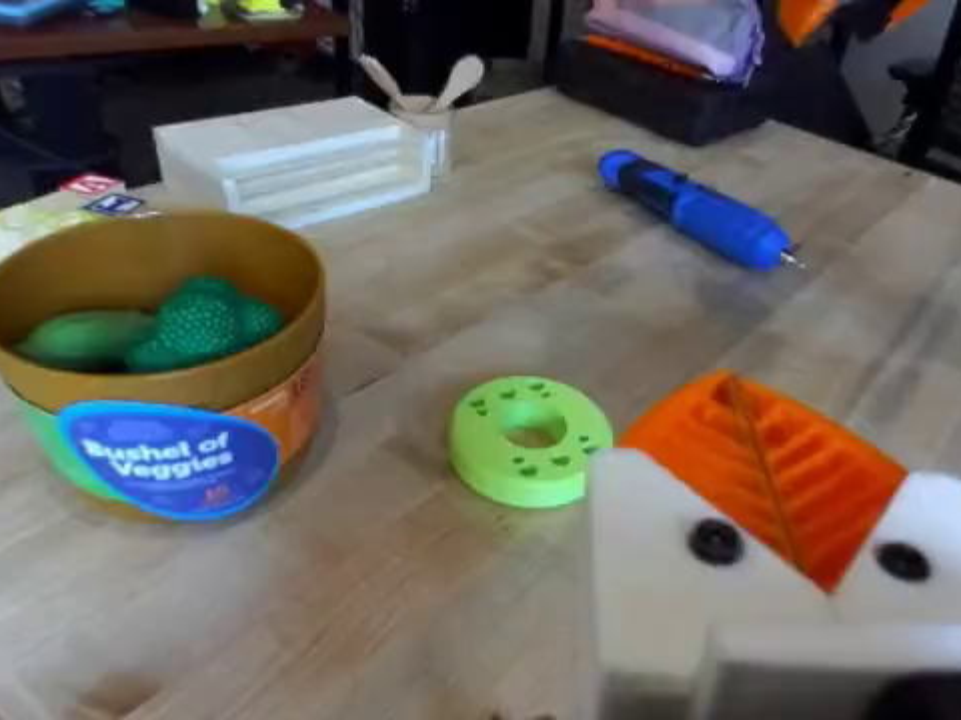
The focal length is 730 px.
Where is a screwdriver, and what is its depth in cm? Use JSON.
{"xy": [731, 229], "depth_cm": 60.1}
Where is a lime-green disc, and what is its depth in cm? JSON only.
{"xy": [527, 423], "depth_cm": 41.3}
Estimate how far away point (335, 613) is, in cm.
31.2
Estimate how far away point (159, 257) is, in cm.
37.5
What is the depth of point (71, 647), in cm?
28.6
